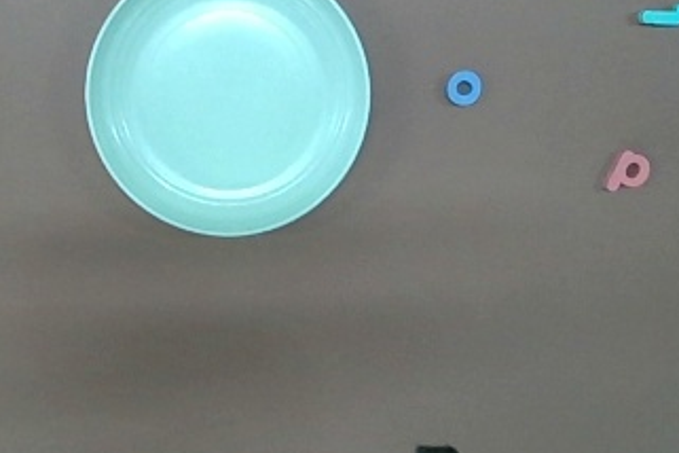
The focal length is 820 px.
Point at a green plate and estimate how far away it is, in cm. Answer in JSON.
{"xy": [227, 94], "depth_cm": 58.5}
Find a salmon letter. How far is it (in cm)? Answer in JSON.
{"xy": [627, 170], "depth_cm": 59.9}
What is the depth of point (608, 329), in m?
0.618
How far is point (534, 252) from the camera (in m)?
0.609
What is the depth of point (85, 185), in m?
0.601
